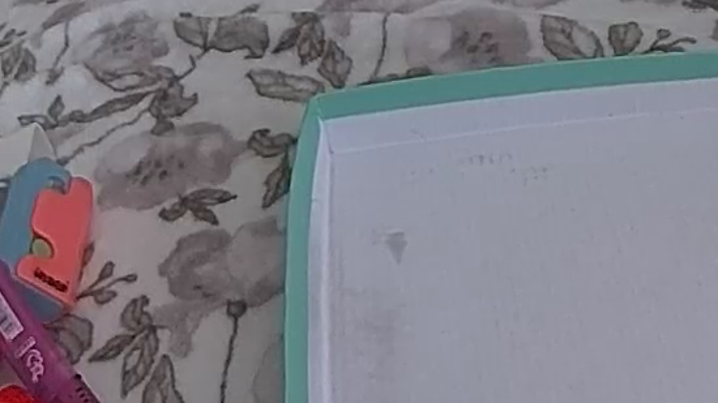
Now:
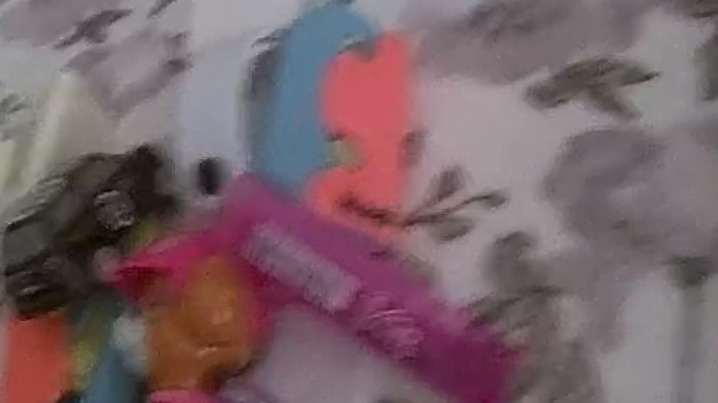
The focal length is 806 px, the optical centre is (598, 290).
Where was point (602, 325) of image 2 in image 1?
[181, 344]
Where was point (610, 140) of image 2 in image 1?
[202, 238]
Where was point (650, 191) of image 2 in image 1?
[219, 265]
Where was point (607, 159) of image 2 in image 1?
[198, 249]
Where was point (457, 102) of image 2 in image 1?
[118, 222]
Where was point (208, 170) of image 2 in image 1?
out of view
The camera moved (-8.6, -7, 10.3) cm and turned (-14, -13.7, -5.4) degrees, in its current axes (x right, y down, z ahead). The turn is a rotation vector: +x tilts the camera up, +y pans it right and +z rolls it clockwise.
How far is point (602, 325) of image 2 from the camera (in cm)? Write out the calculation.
Same point in image 1: (181, 344)
Lens distortion: too large to triangulate
Estimated depth ~ 19.3 cm
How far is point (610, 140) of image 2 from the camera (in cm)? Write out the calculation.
Same point in image 1: (202, 238)
Lens distortion: too large to triangulate
Estimated depth ~ 21.6 cm
